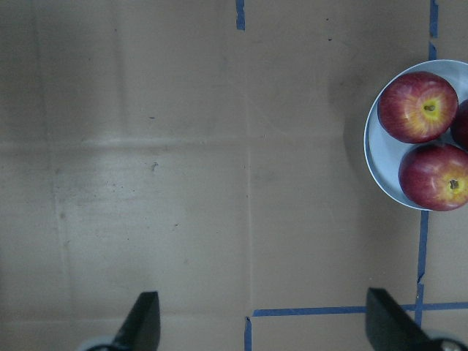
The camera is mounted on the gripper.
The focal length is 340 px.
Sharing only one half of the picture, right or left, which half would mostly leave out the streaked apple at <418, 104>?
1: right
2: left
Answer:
2: left
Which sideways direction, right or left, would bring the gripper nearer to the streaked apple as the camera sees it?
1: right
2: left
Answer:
1: right
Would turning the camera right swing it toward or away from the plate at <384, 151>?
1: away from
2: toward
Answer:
2: toward
